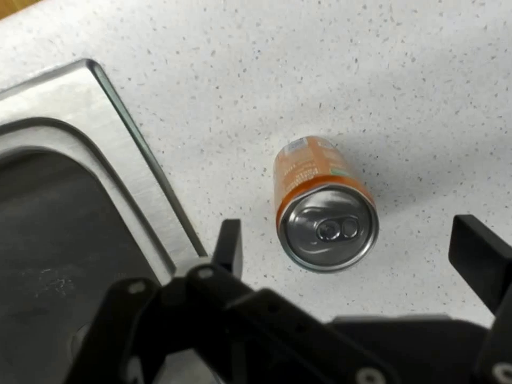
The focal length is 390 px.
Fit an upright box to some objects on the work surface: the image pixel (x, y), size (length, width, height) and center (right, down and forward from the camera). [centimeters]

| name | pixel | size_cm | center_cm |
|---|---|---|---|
| orange soda can | [327, 219] | [5.7, 5.2, 10.5] | [3.8, -0.1, 25.5] |

